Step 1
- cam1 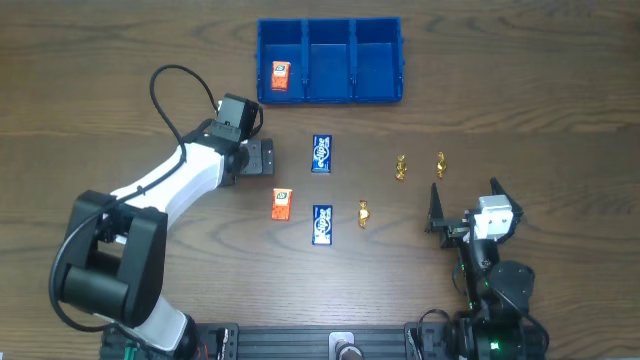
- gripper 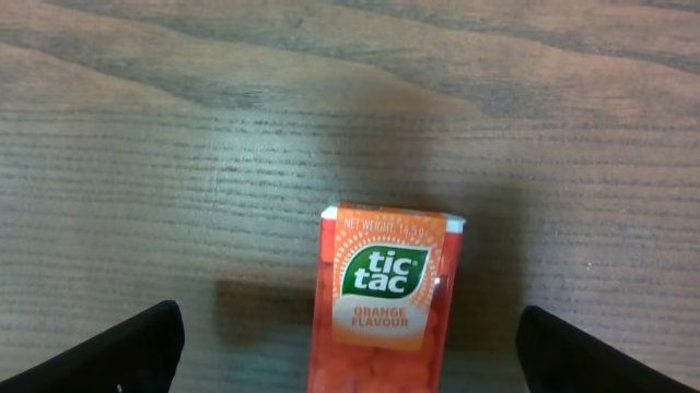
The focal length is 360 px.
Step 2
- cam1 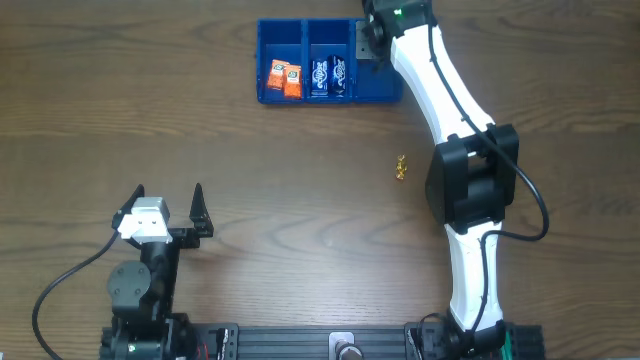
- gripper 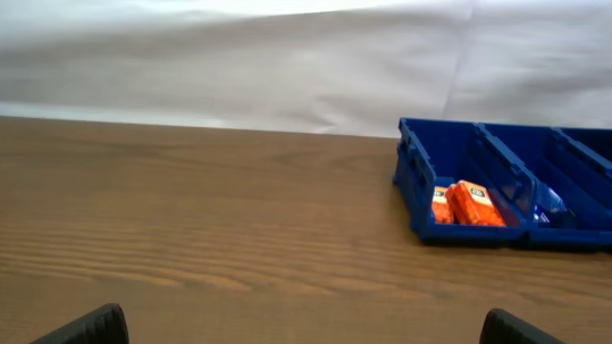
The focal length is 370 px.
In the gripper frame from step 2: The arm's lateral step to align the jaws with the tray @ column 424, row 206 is 11.2 cm right.
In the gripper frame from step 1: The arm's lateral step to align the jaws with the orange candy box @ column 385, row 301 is 1.1 cm right.
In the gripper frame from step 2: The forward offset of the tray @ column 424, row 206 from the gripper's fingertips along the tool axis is 26.5 cm.
